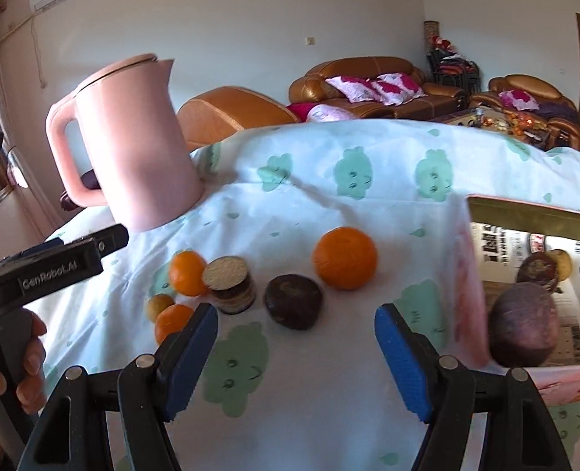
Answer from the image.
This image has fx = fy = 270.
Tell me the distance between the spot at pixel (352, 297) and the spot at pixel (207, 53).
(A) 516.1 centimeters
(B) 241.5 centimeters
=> (B) 241.5 centimeters
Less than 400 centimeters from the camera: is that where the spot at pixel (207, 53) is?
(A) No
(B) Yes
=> (B) Yes
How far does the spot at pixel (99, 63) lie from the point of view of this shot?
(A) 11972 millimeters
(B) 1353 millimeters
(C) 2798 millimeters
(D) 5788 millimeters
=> (B) 1353 millimeters
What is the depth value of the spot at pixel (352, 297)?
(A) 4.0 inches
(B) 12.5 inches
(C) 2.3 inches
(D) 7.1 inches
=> (D) 7.1 inches
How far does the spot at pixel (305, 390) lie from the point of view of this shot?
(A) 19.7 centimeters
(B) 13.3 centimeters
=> (B) 13.3 centimeters
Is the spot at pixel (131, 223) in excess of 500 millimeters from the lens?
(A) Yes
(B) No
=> (B) No
